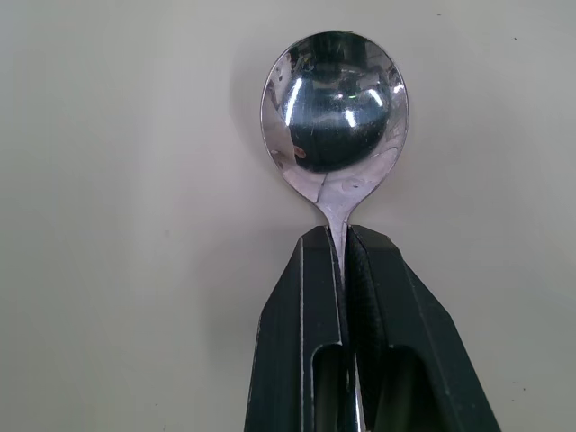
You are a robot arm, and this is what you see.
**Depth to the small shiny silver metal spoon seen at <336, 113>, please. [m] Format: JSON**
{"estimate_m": 0.100}

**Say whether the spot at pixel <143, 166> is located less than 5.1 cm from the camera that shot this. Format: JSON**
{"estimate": false}

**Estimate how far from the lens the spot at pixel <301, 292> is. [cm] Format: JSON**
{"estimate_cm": 6.7}

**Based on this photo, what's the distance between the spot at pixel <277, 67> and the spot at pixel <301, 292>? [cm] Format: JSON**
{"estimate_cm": 6.7}

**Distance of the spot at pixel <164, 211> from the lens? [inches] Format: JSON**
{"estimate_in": 4.4}

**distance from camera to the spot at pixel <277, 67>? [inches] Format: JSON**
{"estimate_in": 4.0}

